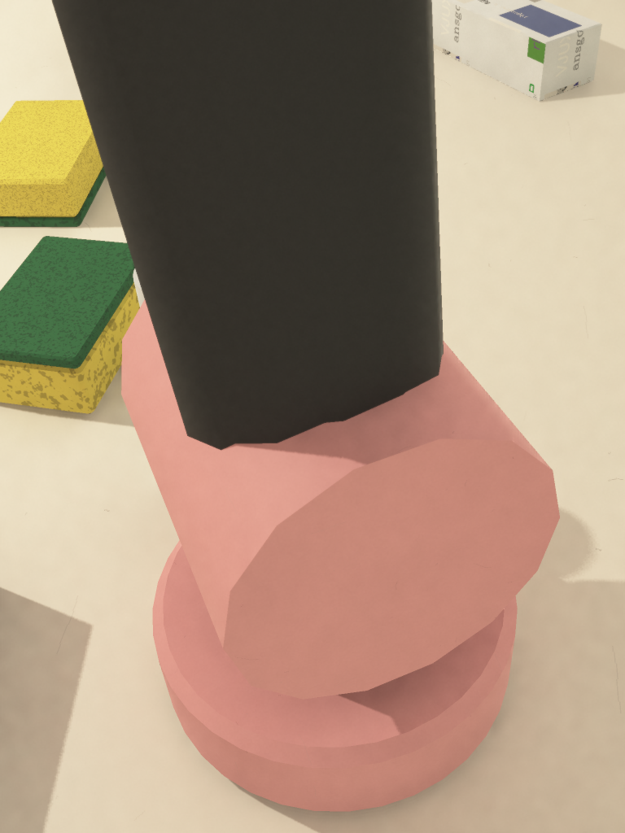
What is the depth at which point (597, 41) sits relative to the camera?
0.601 m

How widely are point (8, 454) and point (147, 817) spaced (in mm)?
175

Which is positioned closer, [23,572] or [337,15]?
[337,15]

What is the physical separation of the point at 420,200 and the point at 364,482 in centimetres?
5.7

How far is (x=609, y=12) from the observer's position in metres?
0.701

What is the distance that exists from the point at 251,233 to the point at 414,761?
166 millimetres

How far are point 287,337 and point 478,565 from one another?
0.084m

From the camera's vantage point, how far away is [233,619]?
0.679 feet

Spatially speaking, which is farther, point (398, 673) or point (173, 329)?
point (398, 673)

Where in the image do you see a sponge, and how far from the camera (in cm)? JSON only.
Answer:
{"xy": [47, 164], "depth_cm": 52.2}

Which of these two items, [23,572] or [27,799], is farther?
[23,572]

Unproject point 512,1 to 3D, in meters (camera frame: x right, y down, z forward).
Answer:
(0.133, -0.276, 0.629)

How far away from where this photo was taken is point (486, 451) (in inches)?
8.02

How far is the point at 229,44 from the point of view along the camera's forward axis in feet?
0.469

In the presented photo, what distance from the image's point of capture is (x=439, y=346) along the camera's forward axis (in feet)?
0.710

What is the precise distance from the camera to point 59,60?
699mm

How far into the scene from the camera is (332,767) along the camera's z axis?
258 mm

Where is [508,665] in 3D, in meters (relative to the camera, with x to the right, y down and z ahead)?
(0.059, 0.075, 0.285)
